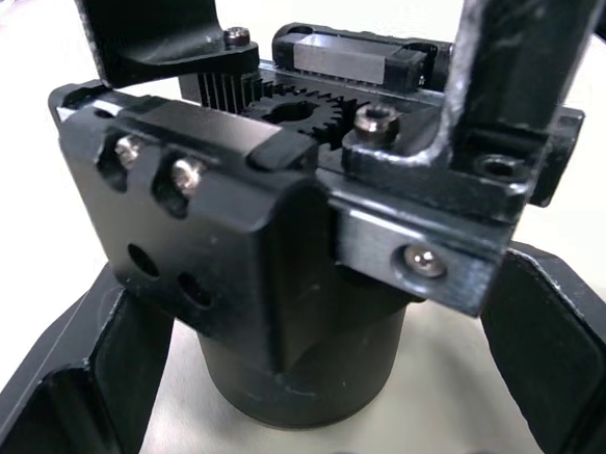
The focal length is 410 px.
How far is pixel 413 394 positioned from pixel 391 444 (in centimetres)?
1.3

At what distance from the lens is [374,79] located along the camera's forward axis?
71mm

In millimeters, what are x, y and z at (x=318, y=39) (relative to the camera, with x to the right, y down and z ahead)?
(3, -36, 77)

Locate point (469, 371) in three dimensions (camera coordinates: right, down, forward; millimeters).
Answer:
(40, 35, 100)

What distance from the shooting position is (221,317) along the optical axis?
2.18 inches

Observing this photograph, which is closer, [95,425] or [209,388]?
[95,425]

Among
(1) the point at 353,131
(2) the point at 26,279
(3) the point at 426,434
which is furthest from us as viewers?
(2) the point at 26,279

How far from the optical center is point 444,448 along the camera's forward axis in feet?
0.28

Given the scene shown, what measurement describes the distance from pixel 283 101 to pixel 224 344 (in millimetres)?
40

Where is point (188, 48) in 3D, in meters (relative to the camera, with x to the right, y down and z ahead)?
(-0.020, -0.031, 0.069)

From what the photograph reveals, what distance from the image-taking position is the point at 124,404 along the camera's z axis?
0.07m

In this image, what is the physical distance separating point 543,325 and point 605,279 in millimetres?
69

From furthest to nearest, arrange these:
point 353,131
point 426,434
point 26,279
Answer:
point 26,279 → point 426,434 → point 353,131

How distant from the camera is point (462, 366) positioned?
10.1cm

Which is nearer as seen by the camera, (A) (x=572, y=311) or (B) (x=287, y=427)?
(A) (x=572, y=311)

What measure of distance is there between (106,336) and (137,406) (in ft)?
0.06

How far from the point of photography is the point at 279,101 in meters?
0.07

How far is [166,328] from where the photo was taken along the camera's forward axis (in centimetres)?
8.7

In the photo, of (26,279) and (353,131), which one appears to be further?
(26,279)

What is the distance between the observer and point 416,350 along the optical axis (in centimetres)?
10.4

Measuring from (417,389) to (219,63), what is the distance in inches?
3.24

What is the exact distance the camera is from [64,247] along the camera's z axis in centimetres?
13.1
